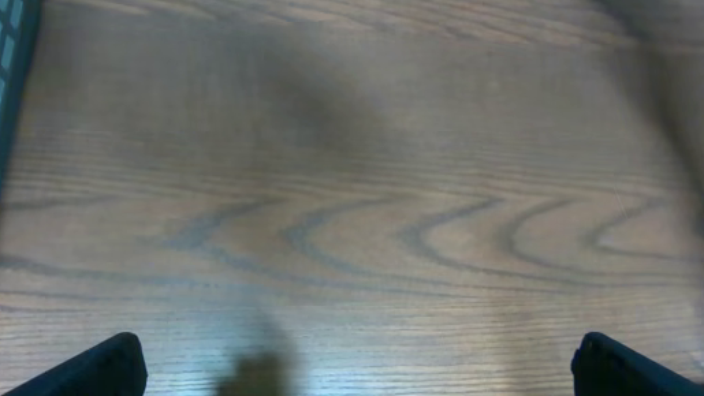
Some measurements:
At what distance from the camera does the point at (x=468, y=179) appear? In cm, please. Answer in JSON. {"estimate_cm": 44.9}
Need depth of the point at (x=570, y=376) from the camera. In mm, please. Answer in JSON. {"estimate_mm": 425}
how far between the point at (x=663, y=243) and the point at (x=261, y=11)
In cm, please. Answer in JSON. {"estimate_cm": 49.1}
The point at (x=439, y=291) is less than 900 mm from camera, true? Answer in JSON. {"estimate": true}
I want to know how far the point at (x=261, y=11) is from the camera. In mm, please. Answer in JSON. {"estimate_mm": 443}
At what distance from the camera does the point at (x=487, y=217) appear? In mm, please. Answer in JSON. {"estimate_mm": 444}
